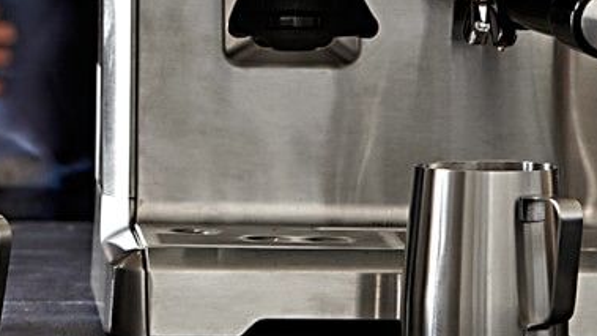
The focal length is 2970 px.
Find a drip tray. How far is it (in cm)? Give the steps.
Position in the image: (273, 235)
Edges: (144, 235), (402, 238)
Span in pixels = sqrt((402 - 144)^2 + (238 - 235)^2) = 258 px
Actual span ≈ 13.7 cm
Depth = focal length * actual span / span in pixels = 2970 * 13.7 / 258 = 157.7 cm
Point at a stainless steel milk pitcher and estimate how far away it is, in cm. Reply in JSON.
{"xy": [489, 272], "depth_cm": 143.3}
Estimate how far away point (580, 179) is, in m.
1.63
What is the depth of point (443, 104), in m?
1.63
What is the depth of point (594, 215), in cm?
162.4
